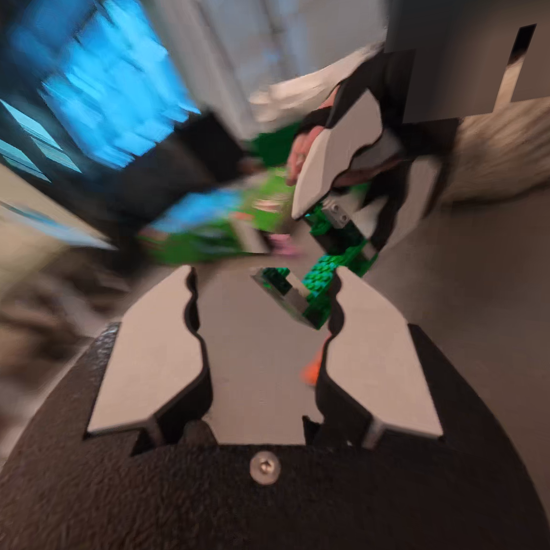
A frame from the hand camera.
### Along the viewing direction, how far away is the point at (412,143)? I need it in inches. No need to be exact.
8

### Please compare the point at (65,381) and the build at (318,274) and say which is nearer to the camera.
point at (65,381)

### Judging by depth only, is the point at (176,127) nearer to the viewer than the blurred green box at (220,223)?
no

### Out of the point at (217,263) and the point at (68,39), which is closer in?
point at (217,263)

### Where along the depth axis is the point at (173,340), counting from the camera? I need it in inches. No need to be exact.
3

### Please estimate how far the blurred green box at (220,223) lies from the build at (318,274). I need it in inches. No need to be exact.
13

